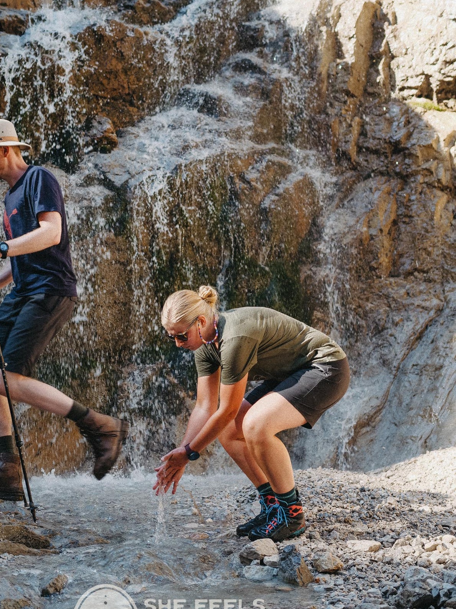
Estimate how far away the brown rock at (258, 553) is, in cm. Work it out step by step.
Edge pixels: (239, 559), (276, 545)
True size ≈ 20.7 cm
Size in pixels = √((276 − 239)² + (559 − 545)²) = 40 px
Focal length ≈ 650 px
Depth = focal length × true size / size in pixels = 650 × 20.7 / 40 = 336.4 cm
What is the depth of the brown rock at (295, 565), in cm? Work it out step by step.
Edge pixels: (293, 544), (293, 584)
True size ≈ 18.9 cm
Size in pixels = 584 − 544 = 40 px
Depth = focal length × true size / size in pixels = 650 × 18.9 / 40 = 307.1 cm
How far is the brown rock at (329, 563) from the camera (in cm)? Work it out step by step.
Edge pixels: (312, 563), (343, 563)
True size ≈ 15.3 cm
Size in pixels = 343 − 312 = 31 px
Depth = focal length × true size / size in pixels = 650 × 15.3 / 31 = 320.8 cm
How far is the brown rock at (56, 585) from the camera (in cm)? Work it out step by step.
Edge pixels: (43, 596), (65, 574)
True size ≈ 13.5 cm
Size in pixels = √((65 − 43)² + (596 − 574)²) = 31 px
Depth = focal length × true size / size in pixels = 650 × 13.5 / 31 = 283.1 cm
